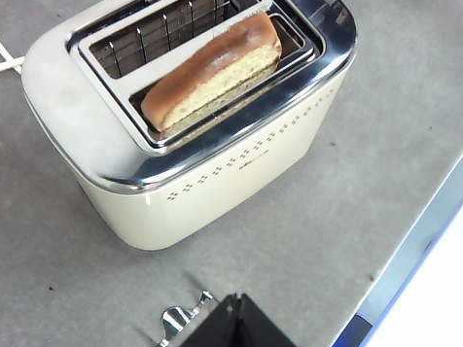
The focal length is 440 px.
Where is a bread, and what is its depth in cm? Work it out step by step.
Location: (241, 55)
Opposite edges: (146, 117), (275, 33)
Apparent size = √((275 − 146)² + (117 − 33)²) = 154 px
Real size ≈ 10.3 cm
Depth = focal length × real size ÷ apparent size = 440 × 10.3 ÷ 154 = 29.4 cm
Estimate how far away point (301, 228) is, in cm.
49.0
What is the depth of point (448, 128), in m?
0.547
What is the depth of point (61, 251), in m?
0.459
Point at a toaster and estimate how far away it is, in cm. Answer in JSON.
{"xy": [157, 185], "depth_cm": 30.1}
